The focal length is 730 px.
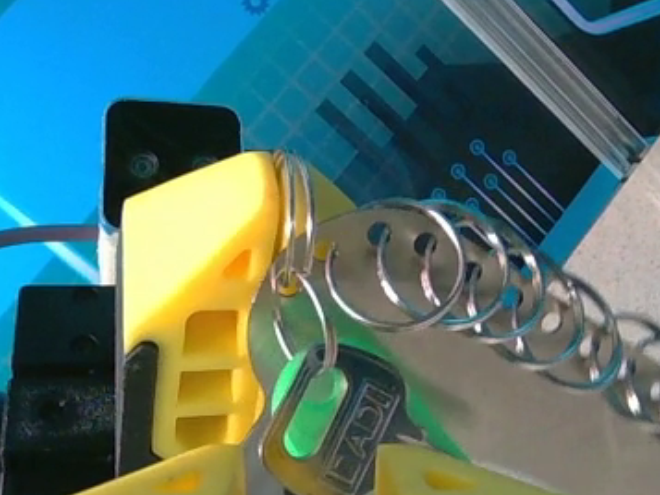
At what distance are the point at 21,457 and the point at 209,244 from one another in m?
0.08

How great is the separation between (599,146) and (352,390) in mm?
831

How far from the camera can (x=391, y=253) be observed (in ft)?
0.39

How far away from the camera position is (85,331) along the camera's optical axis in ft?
0.60

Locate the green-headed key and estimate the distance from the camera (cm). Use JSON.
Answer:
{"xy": [330, 423], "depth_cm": 11.4}

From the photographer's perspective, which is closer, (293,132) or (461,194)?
(293,132)

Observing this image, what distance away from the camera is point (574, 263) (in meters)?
0.77

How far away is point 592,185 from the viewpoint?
87.9 centimetres

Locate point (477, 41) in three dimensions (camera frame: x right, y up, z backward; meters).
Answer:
(0.170, 0.238, -0.832)

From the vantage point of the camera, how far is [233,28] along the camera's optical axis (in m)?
0.75

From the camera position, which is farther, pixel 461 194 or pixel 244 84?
pixel 461 194

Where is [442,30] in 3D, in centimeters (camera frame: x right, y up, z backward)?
(12.8, 24.8, -81.8)

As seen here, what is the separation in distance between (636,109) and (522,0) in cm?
17.9

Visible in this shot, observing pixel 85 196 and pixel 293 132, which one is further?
pixel 293 132

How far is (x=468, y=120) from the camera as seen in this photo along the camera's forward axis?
83.5 cm

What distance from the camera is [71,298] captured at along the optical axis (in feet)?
0.61

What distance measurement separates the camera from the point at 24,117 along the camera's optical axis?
2.276ft

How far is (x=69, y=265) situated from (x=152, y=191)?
0.62 m
